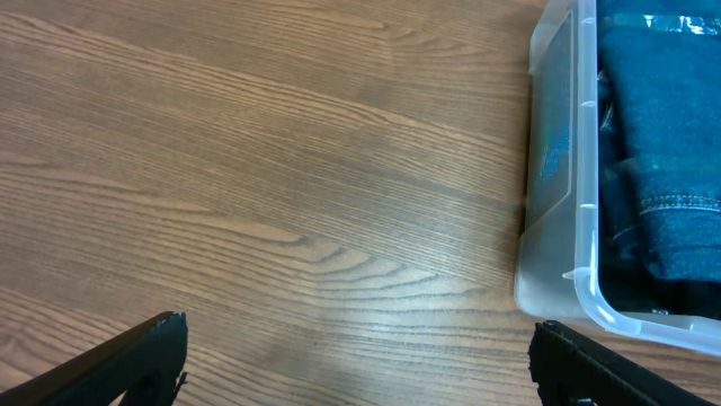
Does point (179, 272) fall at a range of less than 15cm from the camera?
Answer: No
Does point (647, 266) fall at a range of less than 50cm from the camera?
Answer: Yes
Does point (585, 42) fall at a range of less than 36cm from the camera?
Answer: Yes
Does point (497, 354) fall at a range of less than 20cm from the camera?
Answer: No
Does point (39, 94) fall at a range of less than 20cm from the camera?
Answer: No
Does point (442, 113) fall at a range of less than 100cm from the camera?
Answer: Yes
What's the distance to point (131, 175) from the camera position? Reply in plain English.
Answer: The picture puts point (131, 175) at a depth of 36.5cm.
